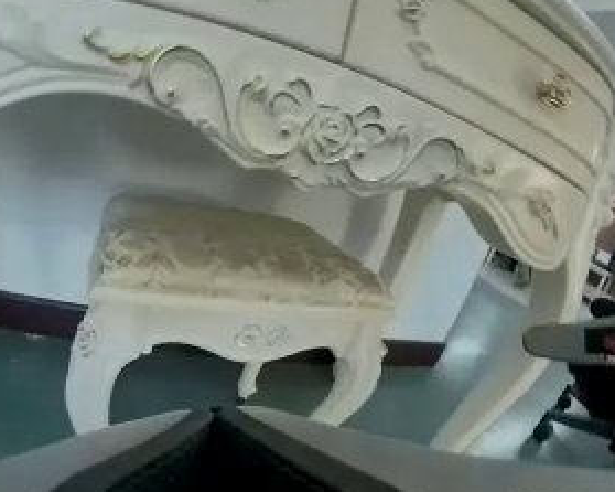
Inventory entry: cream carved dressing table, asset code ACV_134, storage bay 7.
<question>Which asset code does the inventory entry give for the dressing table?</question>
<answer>The asset code given for the dressing table is ACV_134.</answer>
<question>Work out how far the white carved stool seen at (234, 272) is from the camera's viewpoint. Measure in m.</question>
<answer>0.305</answer>
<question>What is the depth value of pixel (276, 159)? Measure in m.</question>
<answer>0.224</answer>
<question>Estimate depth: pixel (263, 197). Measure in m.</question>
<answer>0.681</answer>
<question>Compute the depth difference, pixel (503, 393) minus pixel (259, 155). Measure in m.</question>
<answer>0.275</answer>
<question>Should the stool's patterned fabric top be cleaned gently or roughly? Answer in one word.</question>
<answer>Gently</answer>
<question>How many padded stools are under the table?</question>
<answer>Just one</answer>
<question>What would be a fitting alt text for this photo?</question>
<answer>An ornate cream dressing table with a matching padded stool tucked beneath it.</answer>
